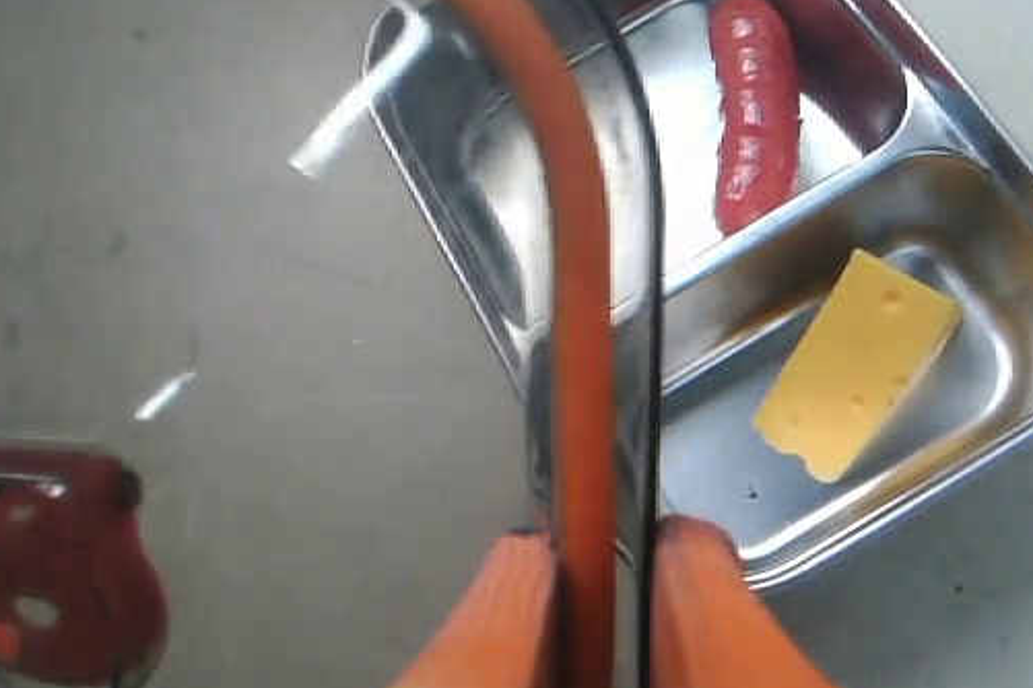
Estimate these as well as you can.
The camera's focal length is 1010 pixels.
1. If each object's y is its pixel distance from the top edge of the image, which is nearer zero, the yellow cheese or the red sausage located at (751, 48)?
the red sausage
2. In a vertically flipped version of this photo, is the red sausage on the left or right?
right
